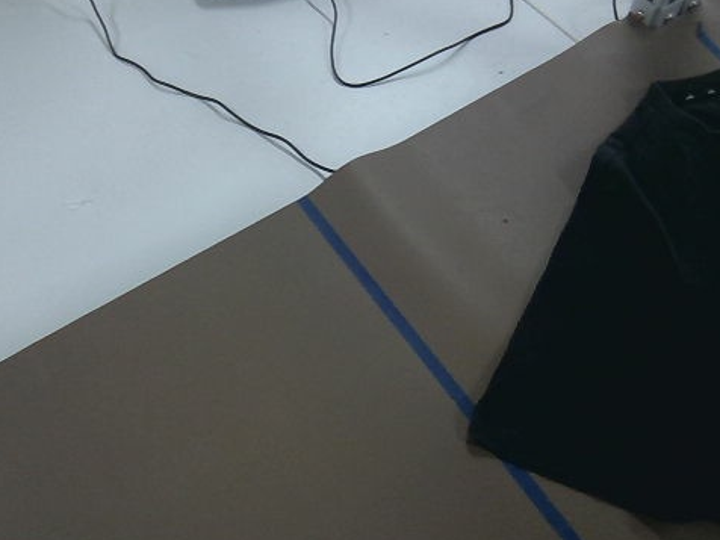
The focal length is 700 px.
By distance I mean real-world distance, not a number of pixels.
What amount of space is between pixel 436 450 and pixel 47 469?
0.263 metres

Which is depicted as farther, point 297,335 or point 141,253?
point 141,253

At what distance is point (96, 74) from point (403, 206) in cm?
45.5

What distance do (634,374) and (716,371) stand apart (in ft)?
0.183

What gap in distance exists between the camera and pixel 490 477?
1.502ft

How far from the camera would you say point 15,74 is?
0.821 meters

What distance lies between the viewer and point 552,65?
647 mm

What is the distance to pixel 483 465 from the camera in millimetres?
462

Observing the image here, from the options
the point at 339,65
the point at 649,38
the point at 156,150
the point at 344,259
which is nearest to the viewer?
the point at 344,259

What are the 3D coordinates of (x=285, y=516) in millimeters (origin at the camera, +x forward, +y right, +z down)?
(451, -48, 159)

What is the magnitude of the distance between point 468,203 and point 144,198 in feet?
1.115

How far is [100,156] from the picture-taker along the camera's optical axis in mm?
751

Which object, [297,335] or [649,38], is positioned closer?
[297,335]

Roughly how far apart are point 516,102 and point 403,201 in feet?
0.488

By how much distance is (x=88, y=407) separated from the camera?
0.494m

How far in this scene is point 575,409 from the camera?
47.6cm

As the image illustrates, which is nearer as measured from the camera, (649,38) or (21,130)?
(649,38)

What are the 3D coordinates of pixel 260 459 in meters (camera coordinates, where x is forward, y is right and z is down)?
(0.471, -0.067, 0.128)

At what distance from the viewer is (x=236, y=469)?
1.537 ft

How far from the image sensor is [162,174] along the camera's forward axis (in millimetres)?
734

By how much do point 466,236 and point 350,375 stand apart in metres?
0.148

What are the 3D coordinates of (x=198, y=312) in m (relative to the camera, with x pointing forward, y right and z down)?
(0.529, -0.121, 0.032)

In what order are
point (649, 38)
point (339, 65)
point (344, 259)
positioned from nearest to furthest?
point (344, 259) < point (649, 38) < point (339, 65)
